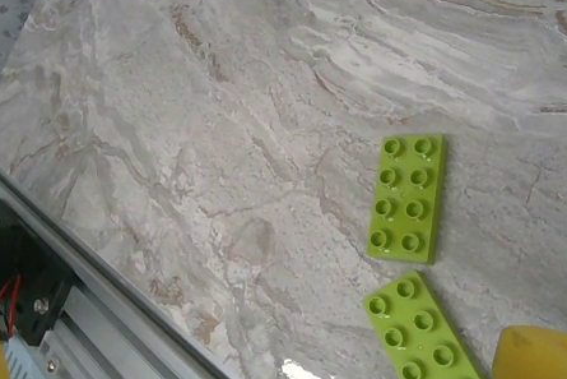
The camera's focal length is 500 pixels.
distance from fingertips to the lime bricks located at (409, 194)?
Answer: Distance from the fingertips to the lime bricks located at (409, 194): 6.8 inches.
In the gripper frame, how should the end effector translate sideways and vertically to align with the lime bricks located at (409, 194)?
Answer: It's 3.2 inches to the right and 1.8 inches down in the gripper's frame.
